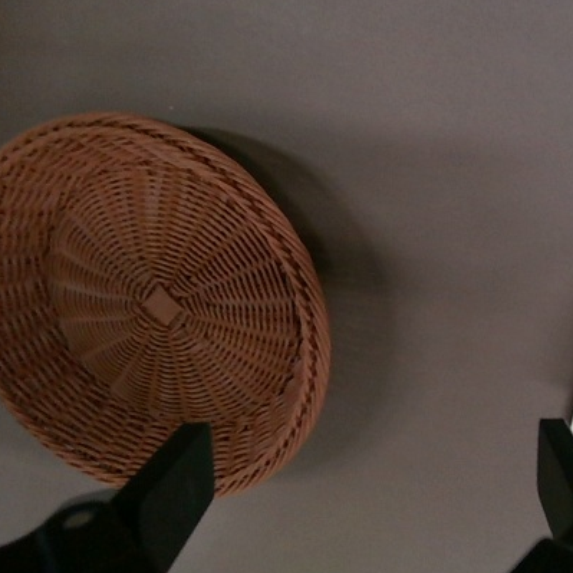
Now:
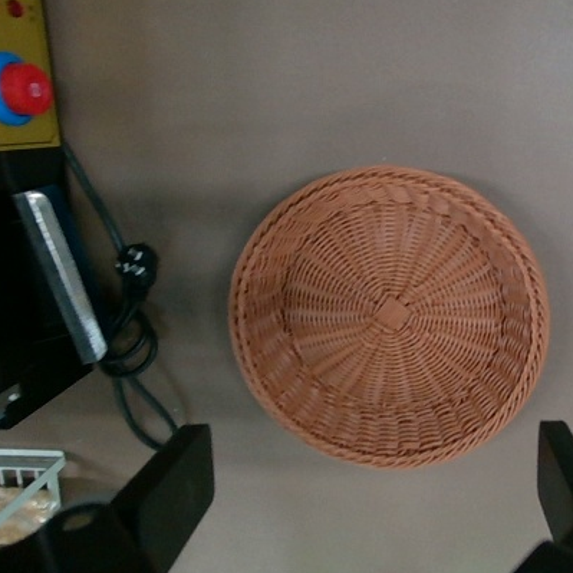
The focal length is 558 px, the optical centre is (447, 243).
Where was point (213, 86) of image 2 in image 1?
out of view
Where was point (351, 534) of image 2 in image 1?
hidden
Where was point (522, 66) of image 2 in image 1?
[347, 3]
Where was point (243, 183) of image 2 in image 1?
[5, 113]
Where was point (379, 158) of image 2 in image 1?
[164, 105]
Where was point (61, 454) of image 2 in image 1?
out of view
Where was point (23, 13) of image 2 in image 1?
out of view
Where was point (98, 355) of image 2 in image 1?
out of view
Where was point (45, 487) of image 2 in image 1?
out of view
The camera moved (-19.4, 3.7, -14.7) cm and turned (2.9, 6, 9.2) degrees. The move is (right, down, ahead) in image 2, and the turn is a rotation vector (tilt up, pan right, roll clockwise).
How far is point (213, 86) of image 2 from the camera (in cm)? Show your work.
Same point in image 1: out of view, so can't triangulate
Depth by eye ≈ 51.7 cm
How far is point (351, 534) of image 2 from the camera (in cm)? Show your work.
Same point in image 1: hidden, so can't triangulate
Depth by eye ≈ 62.9 cm
